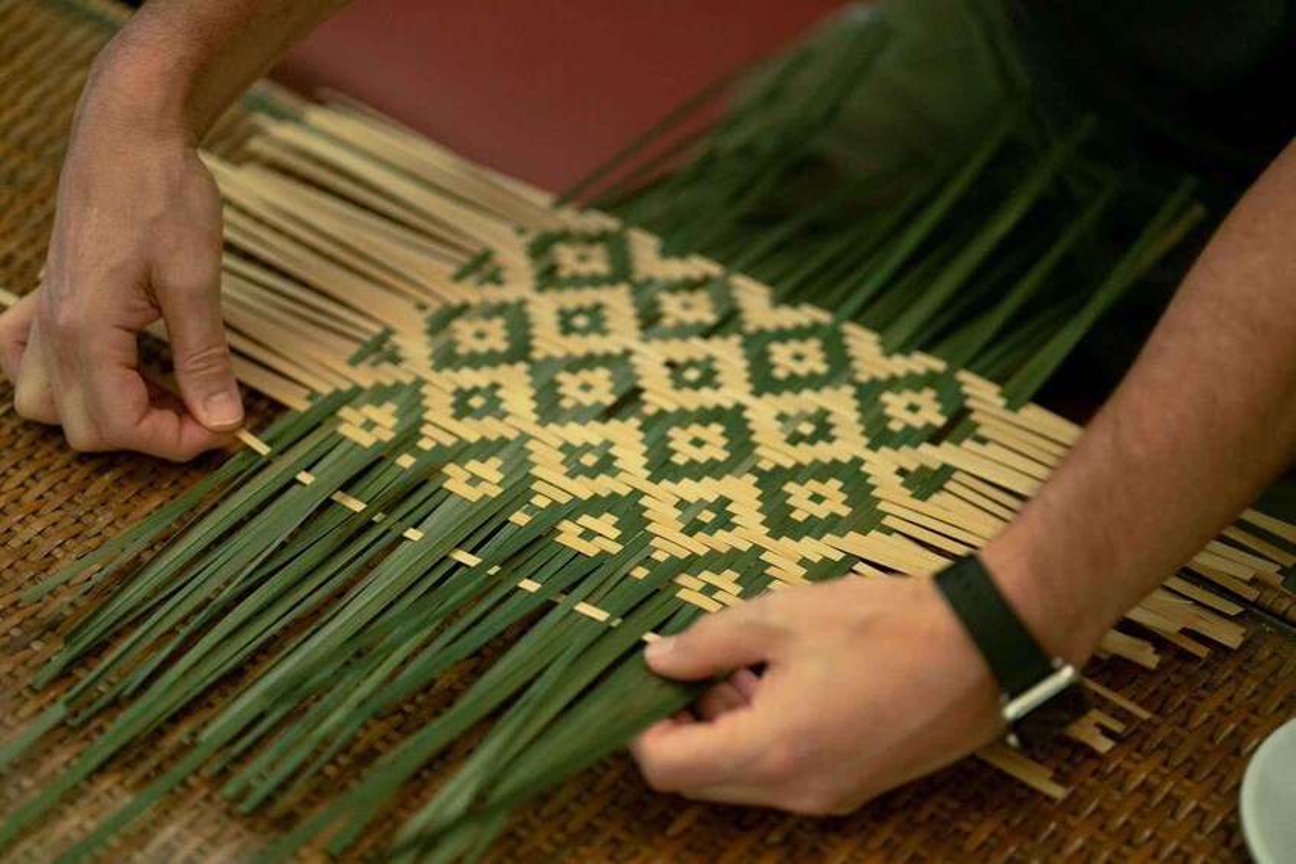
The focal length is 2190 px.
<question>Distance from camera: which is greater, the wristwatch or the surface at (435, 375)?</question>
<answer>the surface at (435, 375)</answer>
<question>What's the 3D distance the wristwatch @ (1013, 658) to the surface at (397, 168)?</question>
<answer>approximately 396 millimeters</answer>
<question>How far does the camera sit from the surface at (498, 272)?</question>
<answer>approximately 909 millimeters</answer>
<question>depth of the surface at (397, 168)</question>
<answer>approximately 954 millimeters</answer>
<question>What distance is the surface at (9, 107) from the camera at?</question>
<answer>approximately 952 millimeters</answer>
